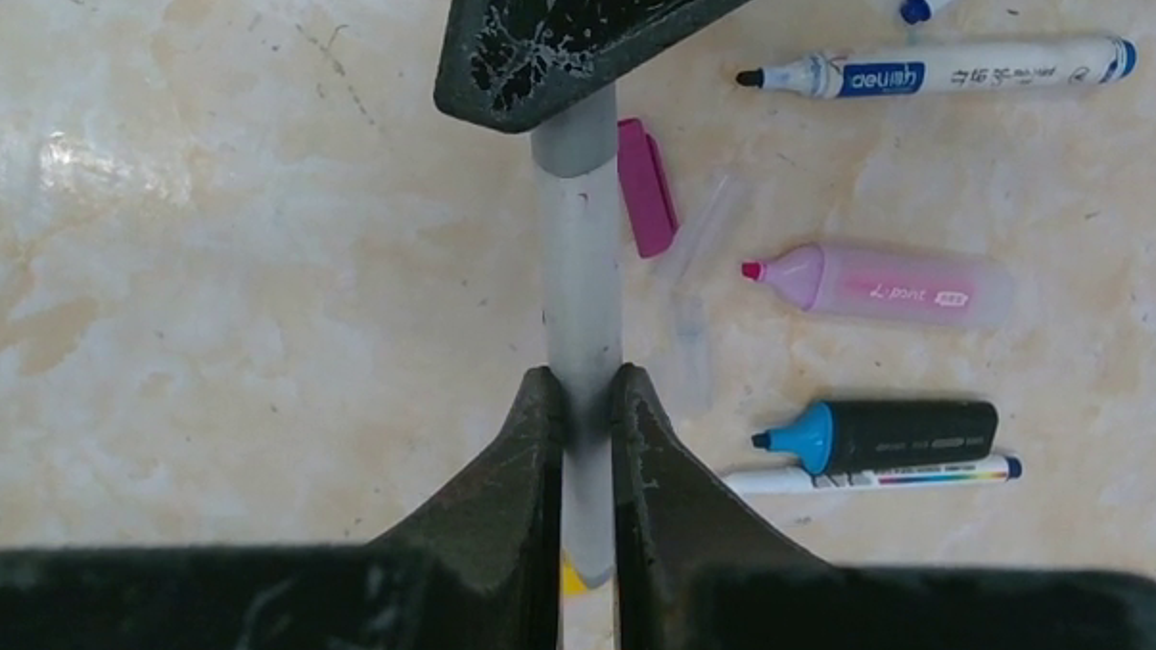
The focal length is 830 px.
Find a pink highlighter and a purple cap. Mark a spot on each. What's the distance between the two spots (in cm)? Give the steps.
Pink highlighter: pixel (829, 278), depth ≈ 27.2 cm
Purple cap: pixel (643, 177), depth ≈ 25.1 cm
Difference across the image ≈ 6.9 cm
Depth difference = 27.2 − 25.1 = 2.1 cm
Straight-line distance = √(difference across the image² + depth difference²) = √(6.9² + 2.1²) = 7.2 cm
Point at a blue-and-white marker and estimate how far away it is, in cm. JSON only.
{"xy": [1072, 62], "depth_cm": 26.7}
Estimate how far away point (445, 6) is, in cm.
23.1
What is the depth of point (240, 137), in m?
0.228
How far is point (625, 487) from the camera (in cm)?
9.2
